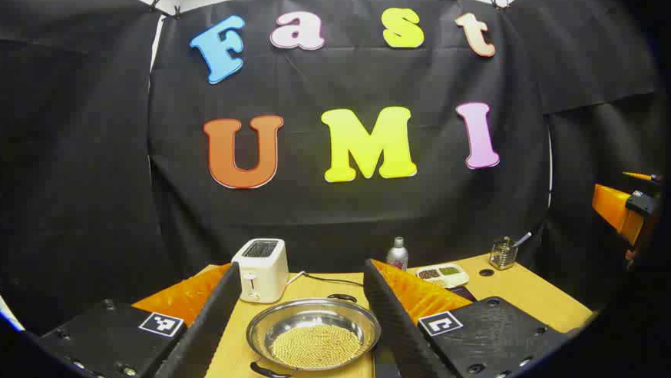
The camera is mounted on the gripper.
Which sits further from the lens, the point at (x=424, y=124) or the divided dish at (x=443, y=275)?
point at (x=424, y=124)
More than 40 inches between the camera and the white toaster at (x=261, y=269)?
No.
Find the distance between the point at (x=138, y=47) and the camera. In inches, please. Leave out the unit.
26.3
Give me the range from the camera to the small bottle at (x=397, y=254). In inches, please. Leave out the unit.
24.3
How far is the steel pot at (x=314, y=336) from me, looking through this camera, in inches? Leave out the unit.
17.5
